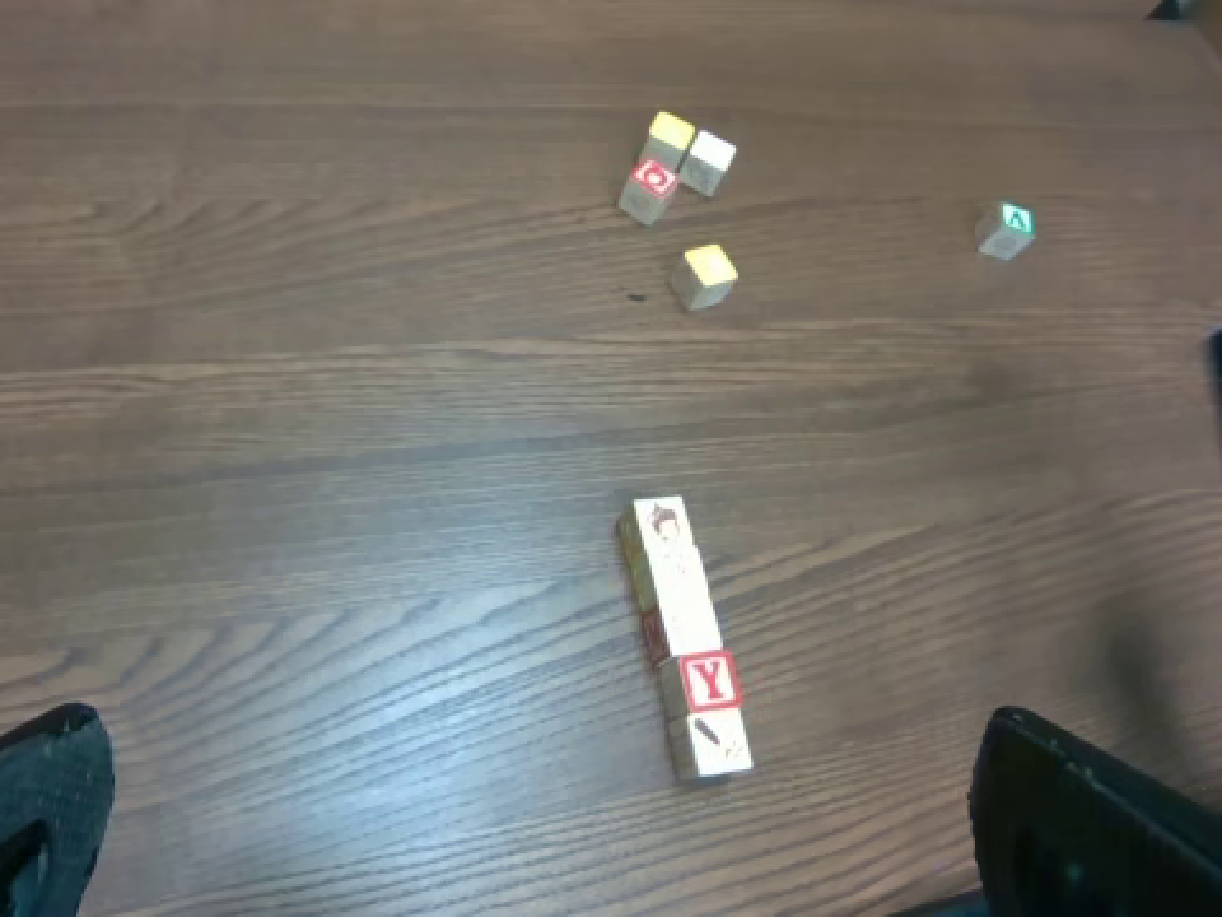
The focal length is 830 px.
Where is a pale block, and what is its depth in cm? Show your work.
Pixel: (711, 750)
Edge pixels: (671, 751), (746, 738)
Apparent size = √((746 − 671)² + (751 − 738)²) = 76 px
Actual size ≈ 3.9 cm
Distance from the camera = focal length × actual size / apparent size = 830 × 3.9 / 76 = 42.6 cm
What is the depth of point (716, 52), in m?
0.715
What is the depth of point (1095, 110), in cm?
80.5
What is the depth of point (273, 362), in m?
0.491
